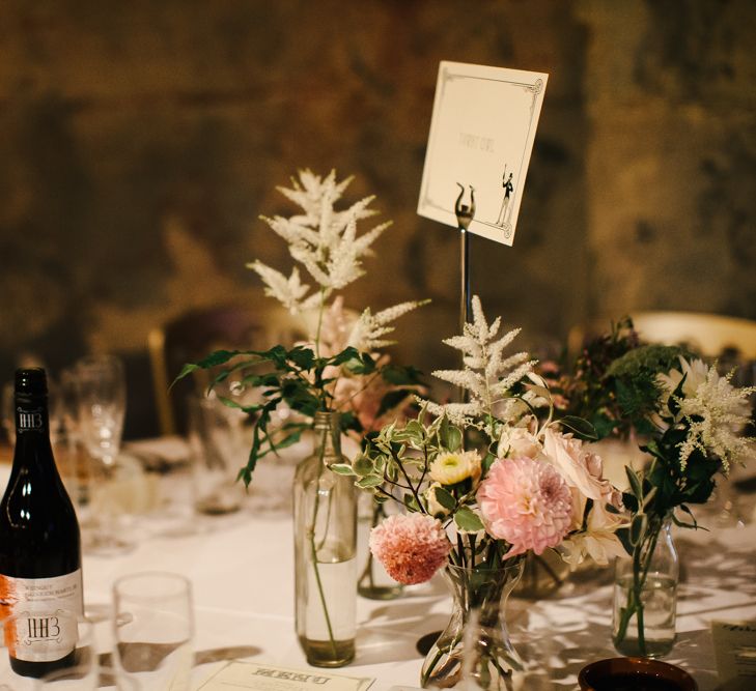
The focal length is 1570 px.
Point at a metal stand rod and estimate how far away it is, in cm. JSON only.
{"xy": [465, 261], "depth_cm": 151.8}
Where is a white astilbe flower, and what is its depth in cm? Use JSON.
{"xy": [319, 240], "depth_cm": 152.2}
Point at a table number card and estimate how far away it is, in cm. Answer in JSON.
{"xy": [480, 145], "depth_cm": 151.2}
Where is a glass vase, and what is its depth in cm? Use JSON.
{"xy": [325, 551], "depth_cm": 150.9}
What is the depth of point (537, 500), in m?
1.274
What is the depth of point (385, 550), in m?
1.325
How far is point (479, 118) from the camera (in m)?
1.512
